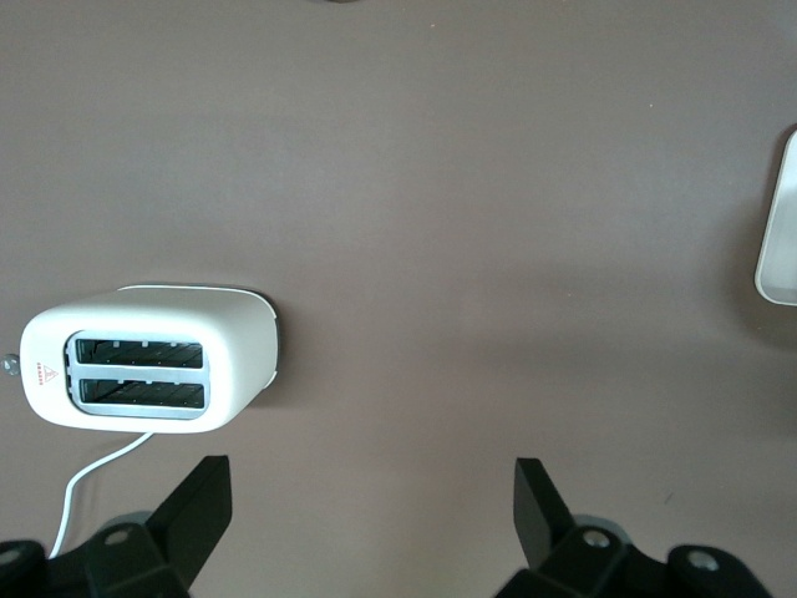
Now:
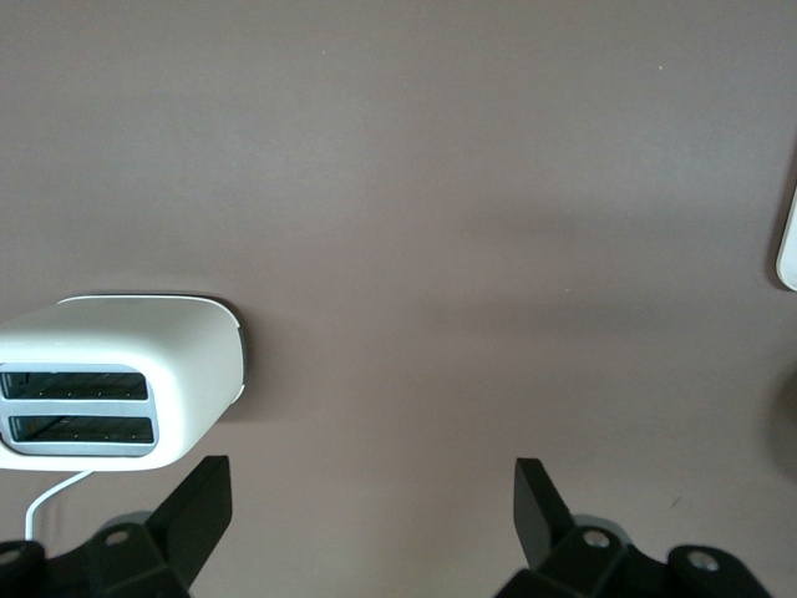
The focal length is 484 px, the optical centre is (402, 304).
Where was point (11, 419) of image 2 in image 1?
[81, 381]
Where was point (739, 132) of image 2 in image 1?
[719, 162]
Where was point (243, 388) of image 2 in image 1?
[275, 374]
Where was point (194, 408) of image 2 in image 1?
[241, 379]
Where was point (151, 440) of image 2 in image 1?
[201, 405]
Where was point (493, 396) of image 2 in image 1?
[501, 391]
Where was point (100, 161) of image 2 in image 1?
[164, 168]
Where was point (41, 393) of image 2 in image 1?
[108, 360]
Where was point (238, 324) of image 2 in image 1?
[275, 316]
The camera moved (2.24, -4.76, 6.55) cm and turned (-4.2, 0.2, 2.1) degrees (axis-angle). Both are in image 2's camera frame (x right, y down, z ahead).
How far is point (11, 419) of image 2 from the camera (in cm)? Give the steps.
Same point in image 1: (81, 381)
Lens distortion: small
With the camera's turn undone = (81, 381) rotated by (4.2, -0.2, -2.1) degrees = (84, 357)
Parallax in x = 84 - 11 = 73 px
Pixels from centre = 84 - 402 = -318 px
Depth = (focal length * move right - pixels from centre * move ahead) / parallax = (484 * 2.24 - (-318) * 6.55) / 73 = (1084.16 - (-2082.9)) / 73 = 3167.06 / 73 = 43.4 cm
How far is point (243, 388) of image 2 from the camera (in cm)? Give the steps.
Same point in image 1: (275, 374)
Lens distortion: small
With the camera's turn undone = (275, 374) rotated by (4.2, -0.2, -2.1) degrees = (276, 343)
Parallax in y = 343 - 388 = -45 px
Pixels from centre = 343 - 304 = 39 px
Depth = (focal length * move down - pixels from centre * move ahead) / parallax = (484 * (-4.76) - 39 * 6.55) / (-45) = (-2303.84 - 255.45) / (-45) = -2559.29 / (-45) = 56.9 cm
